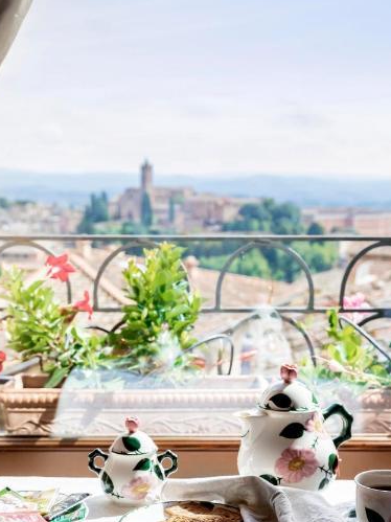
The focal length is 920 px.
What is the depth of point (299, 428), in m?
1.44
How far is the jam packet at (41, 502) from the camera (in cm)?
142.4
